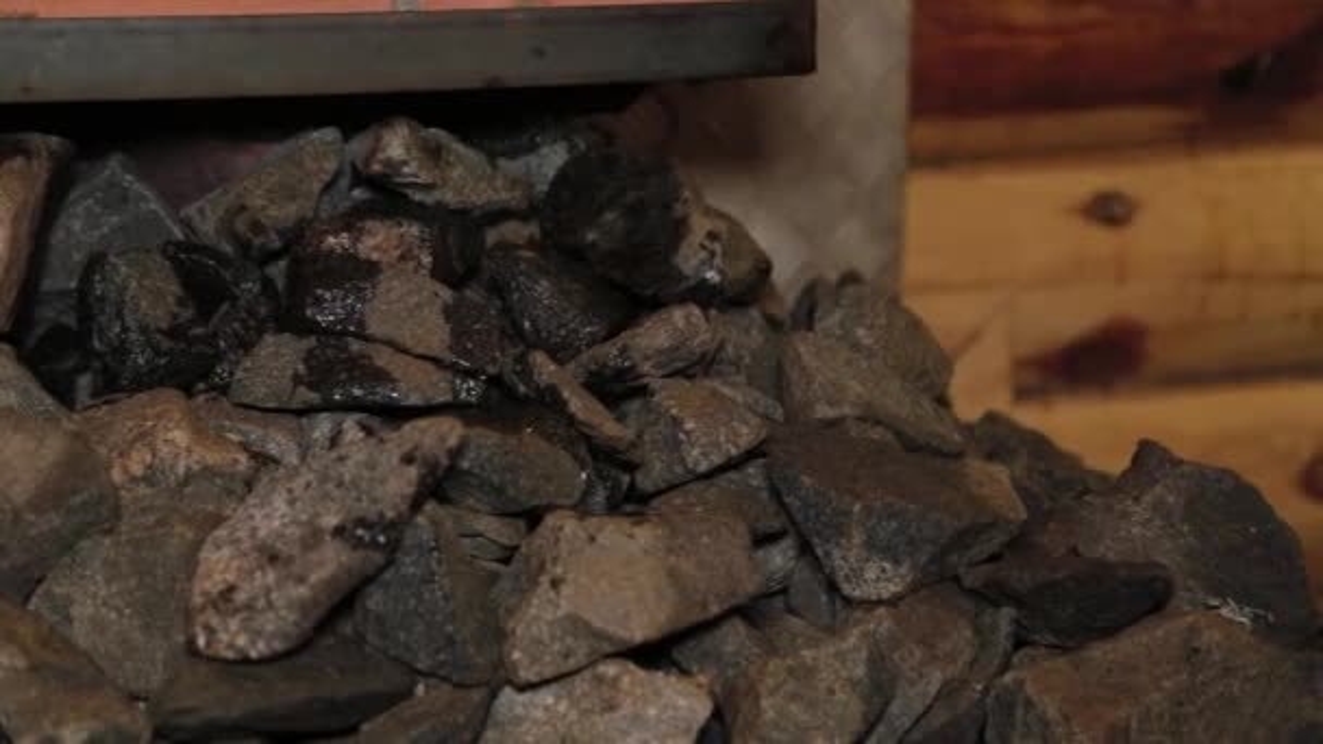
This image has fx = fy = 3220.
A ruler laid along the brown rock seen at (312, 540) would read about 0.4 feet.
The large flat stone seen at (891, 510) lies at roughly 4.3 feet from the camera.
